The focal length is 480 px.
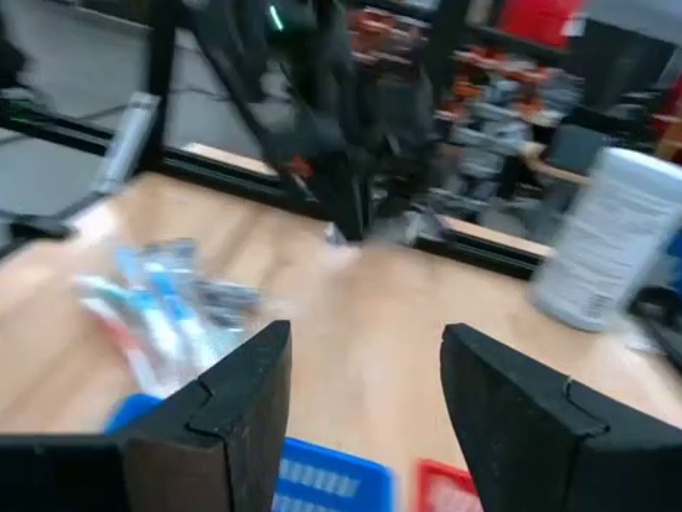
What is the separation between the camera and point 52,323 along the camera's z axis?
36.1 centimetres

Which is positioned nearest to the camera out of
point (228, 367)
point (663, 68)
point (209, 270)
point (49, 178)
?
point (228, 367)

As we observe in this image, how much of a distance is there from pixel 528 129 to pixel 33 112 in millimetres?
1993

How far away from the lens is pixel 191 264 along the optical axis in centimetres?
47.9

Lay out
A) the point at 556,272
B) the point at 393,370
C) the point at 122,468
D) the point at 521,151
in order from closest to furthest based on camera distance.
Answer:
1. the point at 122,468
2. the point at 393,370
3. the point at 556,272
4. the point at 521,151

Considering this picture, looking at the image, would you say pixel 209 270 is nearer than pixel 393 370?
No

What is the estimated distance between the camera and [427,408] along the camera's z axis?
1.319ft

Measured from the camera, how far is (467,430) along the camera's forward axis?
0.089m

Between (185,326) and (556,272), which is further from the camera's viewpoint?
(556,272)

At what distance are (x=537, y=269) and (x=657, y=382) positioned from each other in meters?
0.210

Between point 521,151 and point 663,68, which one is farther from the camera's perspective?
point 663,68

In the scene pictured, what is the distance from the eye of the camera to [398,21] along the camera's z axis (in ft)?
6.932

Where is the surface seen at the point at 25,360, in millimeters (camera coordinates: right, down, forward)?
(-224, 74, 322)

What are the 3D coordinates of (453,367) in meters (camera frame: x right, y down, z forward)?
(0.022, 0.022, 0.095)

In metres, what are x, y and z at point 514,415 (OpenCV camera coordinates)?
(0.026, 0.024, 0.072)

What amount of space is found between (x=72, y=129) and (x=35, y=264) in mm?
349

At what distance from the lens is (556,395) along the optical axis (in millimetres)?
68

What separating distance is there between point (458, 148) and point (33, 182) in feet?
6.881

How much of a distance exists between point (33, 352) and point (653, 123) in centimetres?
417.4

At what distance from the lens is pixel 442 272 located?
0.649 meters

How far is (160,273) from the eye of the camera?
0.424 metres

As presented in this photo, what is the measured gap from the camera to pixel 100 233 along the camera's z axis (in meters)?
0.495

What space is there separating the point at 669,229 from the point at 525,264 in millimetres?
193
